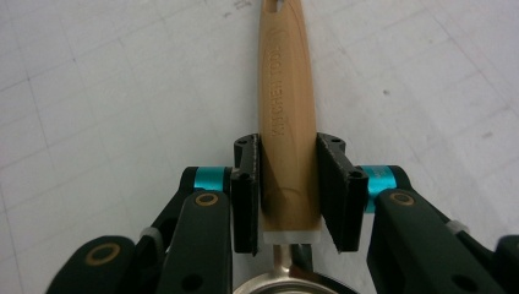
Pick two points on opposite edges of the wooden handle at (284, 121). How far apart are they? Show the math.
Actual size ~ 1.9 cm
Opposite edges: (260, 122), (315, 120)
Size in pixels = sqrt((315 - 260)**2 + (122 - 120)**2) = 55 px
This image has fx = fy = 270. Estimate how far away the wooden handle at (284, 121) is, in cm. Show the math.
Depth = focal length * actual size / size in pixels = 270 * 1.9 / 55 = 9.3 cm
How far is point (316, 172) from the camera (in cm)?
8.9
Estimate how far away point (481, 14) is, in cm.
12.9
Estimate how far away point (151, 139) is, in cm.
12.1
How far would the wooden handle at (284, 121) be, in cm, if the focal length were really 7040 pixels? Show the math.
Depth = focal length * actual size / size in pixels = 7040 * 1.9 / 55 = 243.2 cm
